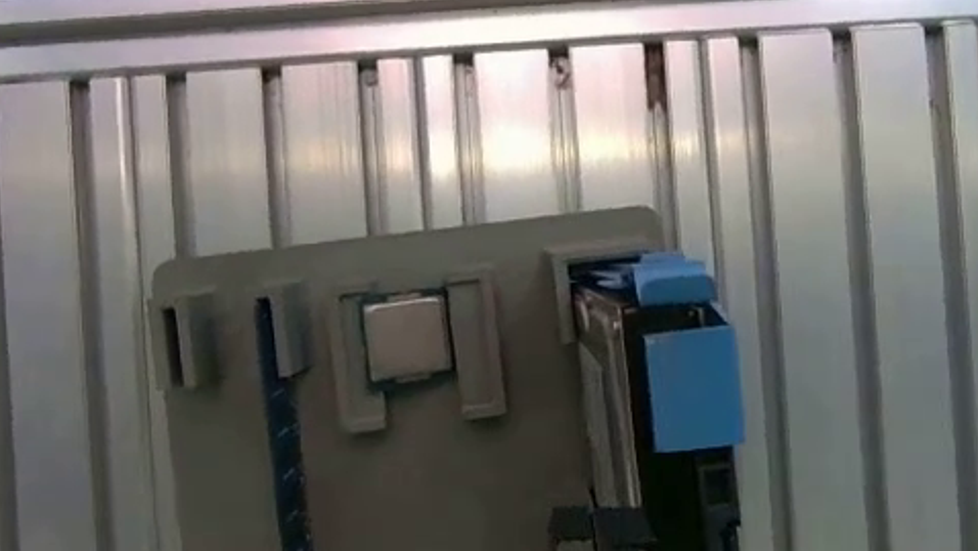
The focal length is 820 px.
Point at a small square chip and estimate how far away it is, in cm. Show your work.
Position in the image: (406, 334)
Edges: (402, 296), (412, 382)
Size in the image = √((412 − 402)² + (382 − 296)²) = 87 px
Real size ≈ 3.4 cm
Distance from the camera = focal length × real size / size in the image = 820 × 3.4 / 87 = 32.0 cm
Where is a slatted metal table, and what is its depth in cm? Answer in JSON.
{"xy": [956, 246], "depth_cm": 34.3}
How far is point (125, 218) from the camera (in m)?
0.334
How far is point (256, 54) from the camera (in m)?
0.336
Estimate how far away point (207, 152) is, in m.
0.335
